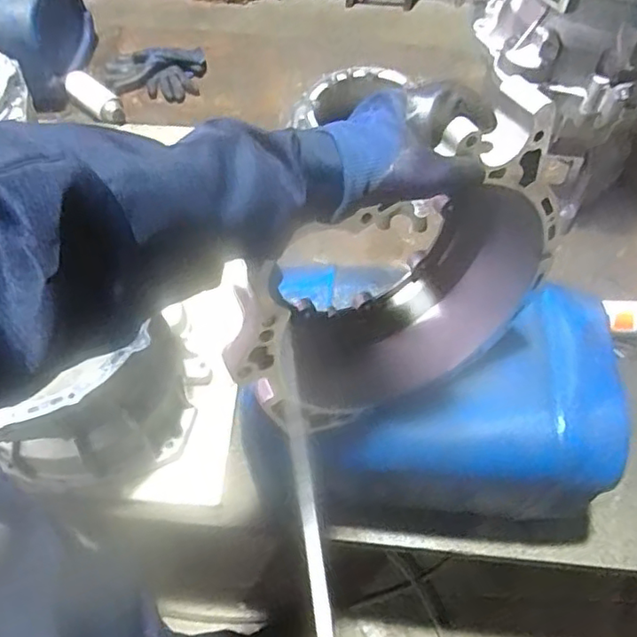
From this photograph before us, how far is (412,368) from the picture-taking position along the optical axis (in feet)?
2.328

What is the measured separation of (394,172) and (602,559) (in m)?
0.670

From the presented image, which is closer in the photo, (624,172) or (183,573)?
(183,573)

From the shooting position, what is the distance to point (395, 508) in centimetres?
74.1

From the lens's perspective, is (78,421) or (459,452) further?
(78,421)

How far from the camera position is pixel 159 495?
0.867 m

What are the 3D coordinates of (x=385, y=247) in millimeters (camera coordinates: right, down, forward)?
(127, -134, 1158)

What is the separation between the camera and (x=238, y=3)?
2243mm

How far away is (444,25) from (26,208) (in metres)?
2.326

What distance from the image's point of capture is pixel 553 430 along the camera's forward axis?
0.672 meters

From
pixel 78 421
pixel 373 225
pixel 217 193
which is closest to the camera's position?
pixel 217 193

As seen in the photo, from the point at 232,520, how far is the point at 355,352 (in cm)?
33.2

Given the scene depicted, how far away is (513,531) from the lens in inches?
31.75

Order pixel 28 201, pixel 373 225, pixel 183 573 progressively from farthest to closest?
pixel 373 225 → pixel 183 573 → pixel 28 201

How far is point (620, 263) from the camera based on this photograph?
108.2 cm

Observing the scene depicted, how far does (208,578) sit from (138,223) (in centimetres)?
68.2

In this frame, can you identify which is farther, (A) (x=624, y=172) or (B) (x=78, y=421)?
(A) (x=624, y=172)

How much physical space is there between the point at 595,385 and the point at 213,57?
119.5 centimetres

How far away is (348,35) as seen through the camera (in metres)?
2.313

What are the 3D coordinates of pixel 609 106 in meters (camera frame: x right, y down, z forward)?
(0.433, -0.317, 0.909)

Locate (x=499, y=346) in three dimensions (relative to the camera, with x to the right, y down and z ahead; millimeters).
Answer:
(220, 34, 738)

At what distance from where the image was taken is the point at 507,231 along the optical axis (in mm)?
638

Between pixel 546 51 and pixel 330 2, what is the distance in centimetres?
157.8
